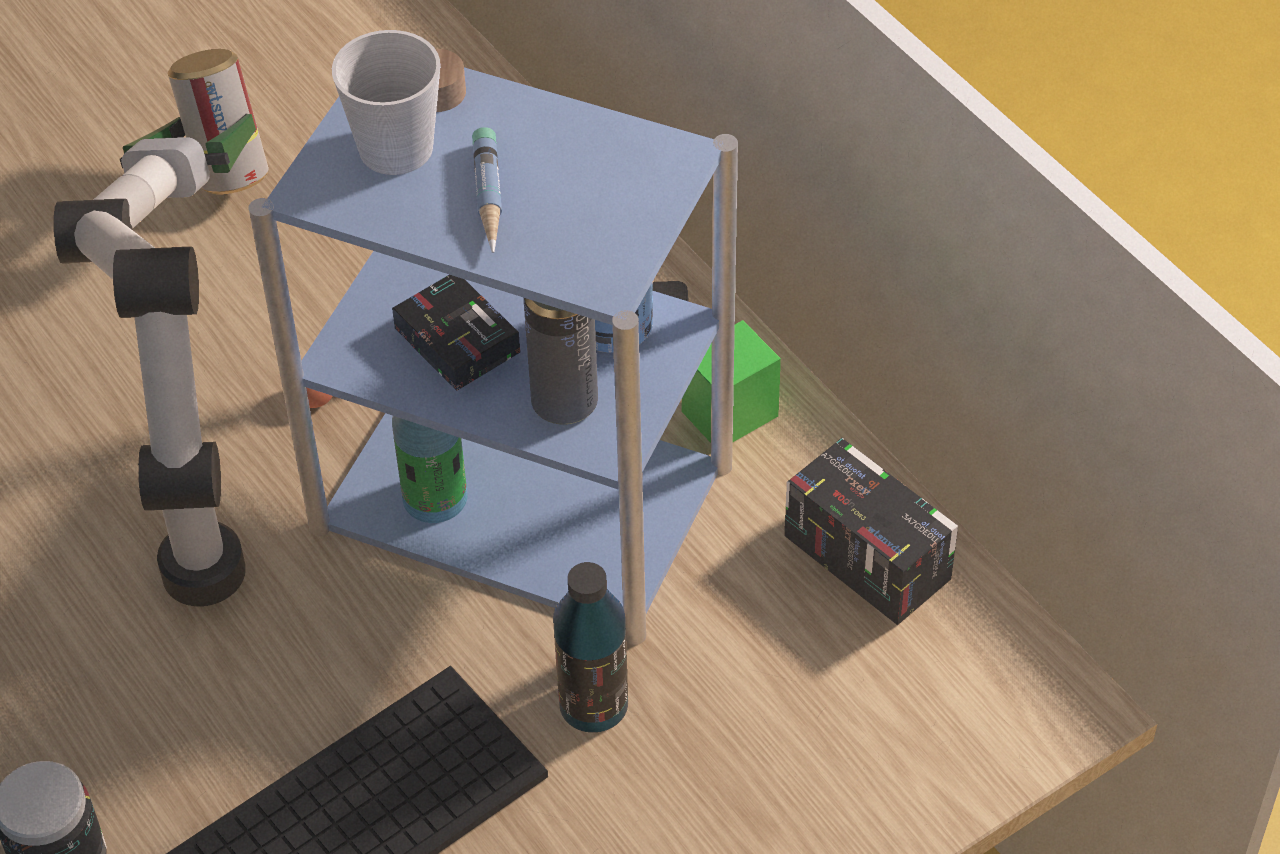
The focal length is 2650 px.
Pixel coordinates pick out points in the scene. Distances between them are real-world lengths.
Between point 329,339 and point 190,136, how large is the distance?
1.332ft

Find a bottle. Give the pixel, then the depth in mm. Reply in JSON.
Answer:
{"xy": [429, 471], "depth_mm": 2208}

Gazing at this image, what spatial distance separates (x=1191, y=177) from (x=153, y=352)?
1.933 m

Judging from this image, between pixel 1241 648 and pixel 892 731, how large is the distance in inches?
14.44

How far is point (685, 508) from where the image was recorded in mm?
2270

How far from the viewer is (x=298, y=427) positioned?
2154mm

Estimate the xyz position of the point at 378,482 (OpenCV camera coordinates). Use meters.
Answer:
(-0.226, 0.048, 2.293)

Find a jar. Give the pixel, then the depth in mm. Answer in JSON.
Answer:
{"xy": [47, 812], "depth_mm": 1993}

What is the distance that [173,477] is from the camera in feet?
6.932

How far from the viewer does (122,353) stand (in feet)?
7.885

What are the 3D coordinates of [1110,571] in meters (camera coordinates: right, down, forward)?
(0.434, 0.133, 2.442)

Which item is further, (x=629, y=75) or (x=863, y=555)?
(x=629, y=75)

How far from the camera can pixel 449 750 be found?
6.932ft

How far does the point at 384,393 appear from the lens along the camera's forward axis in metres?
2.104

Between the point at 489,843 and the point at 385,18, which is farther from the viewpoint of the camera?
the point at 385,18

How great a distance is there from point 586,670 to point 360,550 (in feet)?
0.937

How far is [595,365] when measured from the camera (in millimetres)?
2052

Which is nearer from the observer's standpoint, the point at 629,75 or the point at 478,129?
the point at 478,129

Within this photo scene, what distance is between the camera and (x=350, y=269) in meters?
2.464
